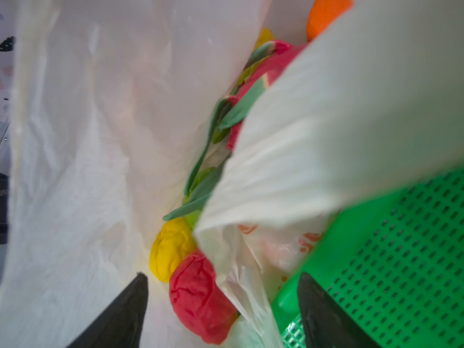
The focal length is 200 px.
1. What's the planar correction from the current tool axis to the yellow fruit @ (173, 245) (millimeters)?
The gripper should go 49 mm left and 67 mm down.
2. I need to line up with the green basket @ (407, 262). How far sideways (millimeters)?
169 mm right, approximately.
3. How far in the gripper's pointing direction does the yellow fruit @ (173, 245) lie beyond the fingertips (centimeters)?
Something like 8.6 cm.
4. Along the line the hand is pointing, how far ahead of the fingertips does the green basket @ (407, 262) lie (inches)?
Approximately 2.3 in.
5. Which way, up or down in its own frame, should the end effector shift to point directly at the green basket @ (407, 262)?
Go down.
